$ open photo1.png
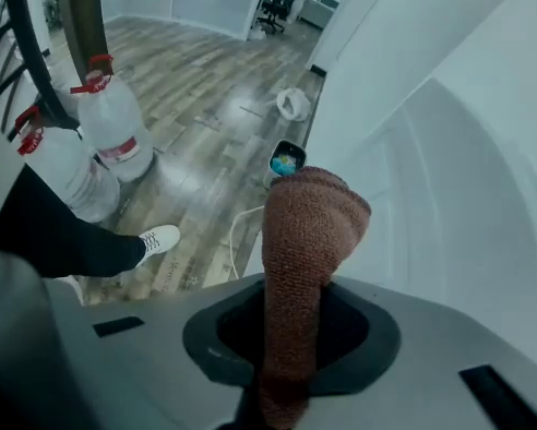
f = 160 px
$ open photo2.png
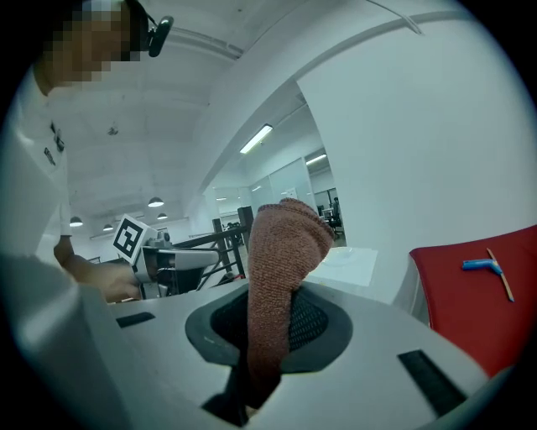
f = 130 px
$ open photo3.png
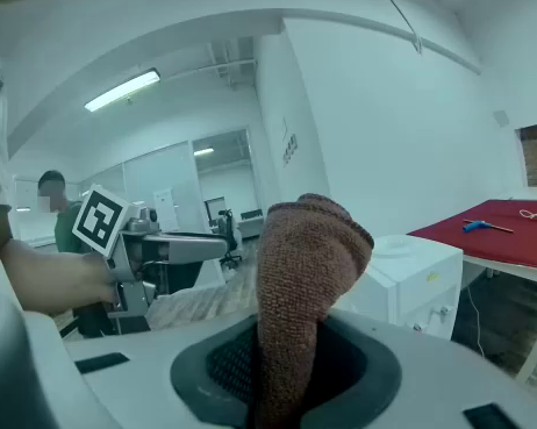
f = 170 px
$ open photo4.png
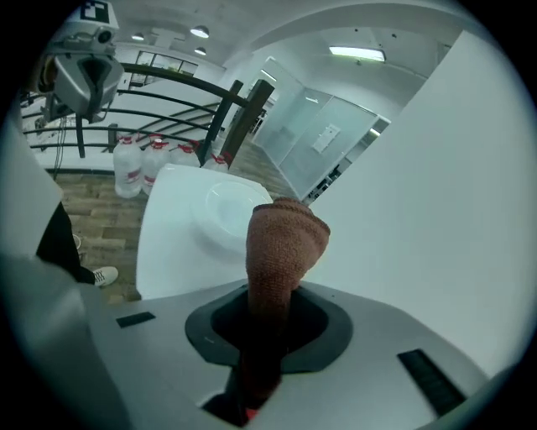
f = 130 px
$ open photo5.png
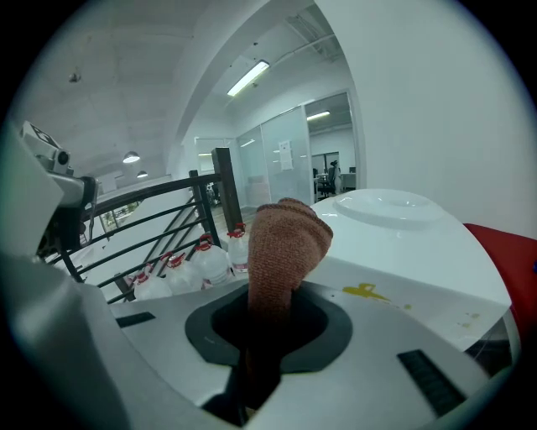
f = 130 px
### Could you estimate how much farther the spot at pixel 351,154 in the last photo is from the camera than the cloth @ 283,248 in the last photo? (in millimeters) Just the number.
4079

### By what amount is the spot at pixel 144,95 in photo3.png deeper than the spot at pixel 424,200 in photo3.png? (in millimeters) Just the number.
1678

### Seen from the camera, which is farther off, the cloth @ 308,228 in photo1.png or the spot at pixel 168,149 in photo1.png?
spot at pixel 168,149 in photo1.png

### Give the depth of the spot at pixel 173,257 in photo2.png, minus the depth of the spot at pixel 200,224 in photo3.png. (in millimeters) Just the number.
-2474

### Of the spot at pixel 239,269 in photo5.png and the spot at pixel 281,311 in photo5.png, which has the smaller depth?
spot at pixel 281,311 in photo5.png

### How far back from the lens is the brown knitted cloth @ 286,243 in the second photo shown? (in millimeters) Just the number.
75

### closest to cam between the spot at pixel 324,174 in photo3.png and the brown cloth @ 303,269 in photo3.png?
brown cloth @ 303,269 in photo3.png

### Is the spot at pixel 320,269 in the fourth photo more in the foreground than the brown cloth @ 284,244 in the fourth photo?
nope

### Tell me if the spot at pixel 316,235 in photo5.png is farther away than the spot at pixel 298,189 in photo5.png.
nope

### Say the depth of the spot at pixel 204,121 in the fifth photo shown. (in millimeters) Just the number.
2930

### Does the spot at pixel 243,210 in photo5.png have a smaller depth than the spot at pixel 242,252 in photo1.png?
nope

